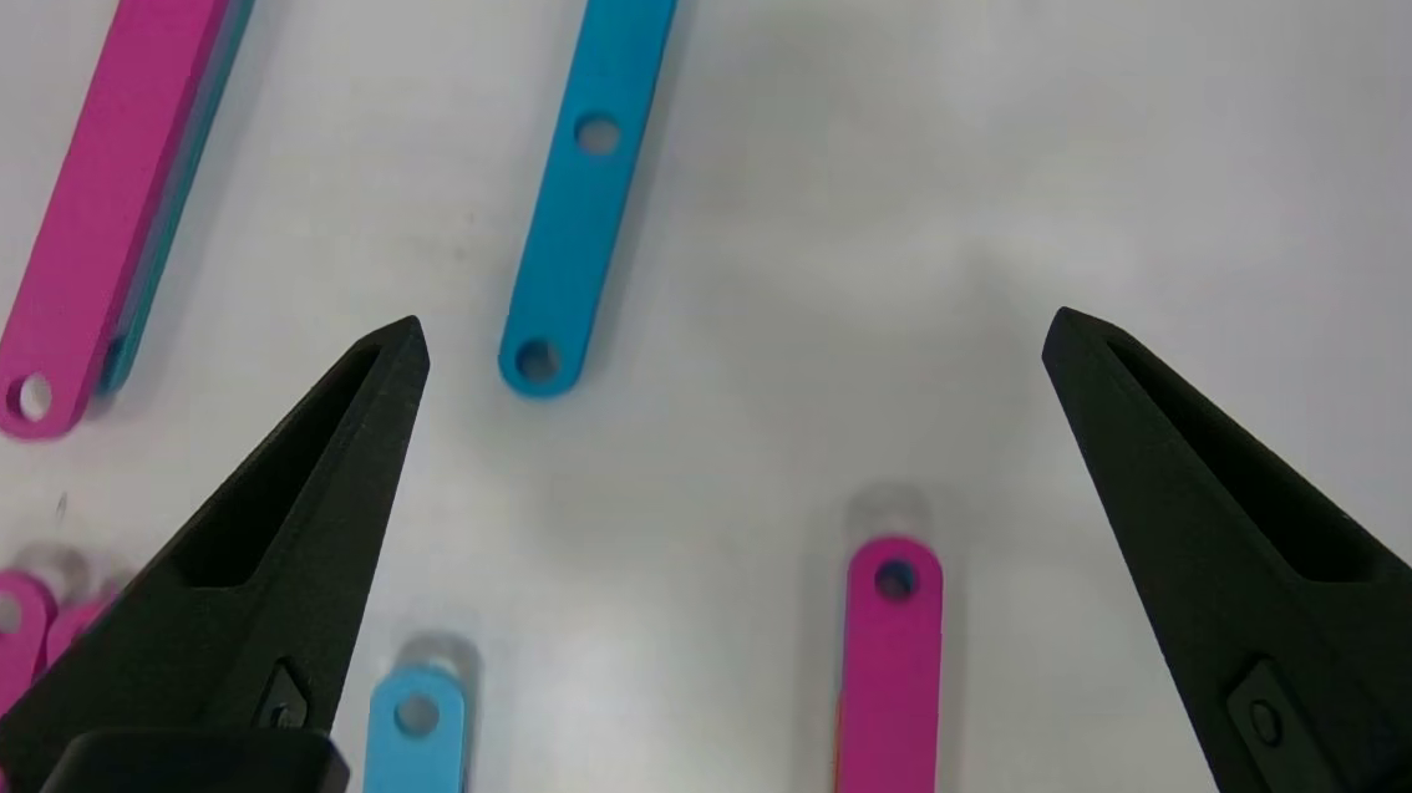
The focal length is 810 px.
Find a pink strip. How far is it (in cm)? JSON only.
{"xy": [46, 325], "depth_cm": 16.7}
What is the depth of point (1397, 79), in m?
0.181
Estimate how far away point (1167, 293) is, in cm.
18.0
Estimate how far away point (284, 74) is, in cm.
18.0
